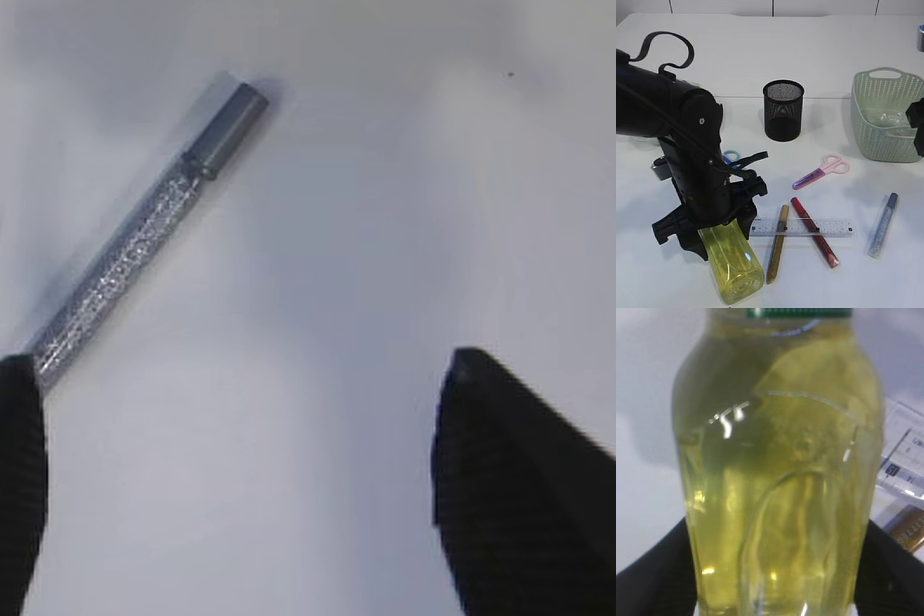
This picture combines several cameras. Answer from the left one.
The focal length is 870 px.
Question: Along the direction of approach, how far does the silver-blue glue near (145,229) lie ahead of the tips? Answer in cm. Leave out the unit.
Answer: 15.3

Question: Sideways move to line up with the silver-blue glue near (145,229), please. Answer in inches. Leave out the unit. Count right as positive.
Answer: -1.1

